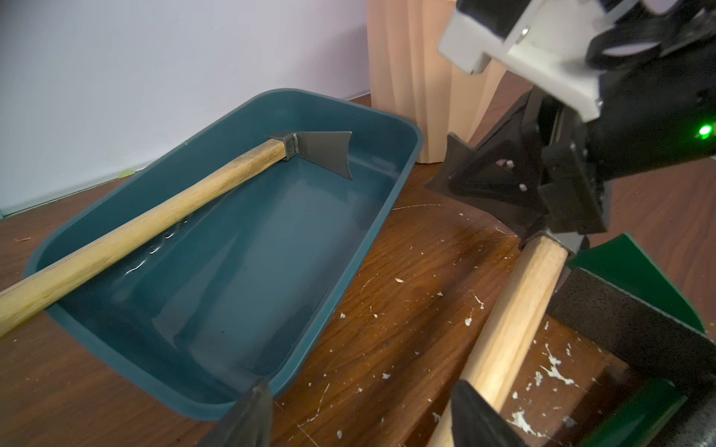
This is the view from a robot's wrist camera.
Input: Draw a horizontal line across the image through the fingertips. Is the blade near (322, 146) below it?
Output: No.
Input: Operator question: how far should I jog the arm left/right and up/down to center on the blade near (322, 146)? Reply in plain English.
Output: 5.2 cm to the left and 4.1 cm up in the end effector's frame.
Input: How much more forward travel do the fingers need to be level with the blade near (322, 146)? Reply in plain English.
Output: Approx. 31.4 cm.
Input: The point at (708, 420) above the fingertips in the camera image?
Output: No.
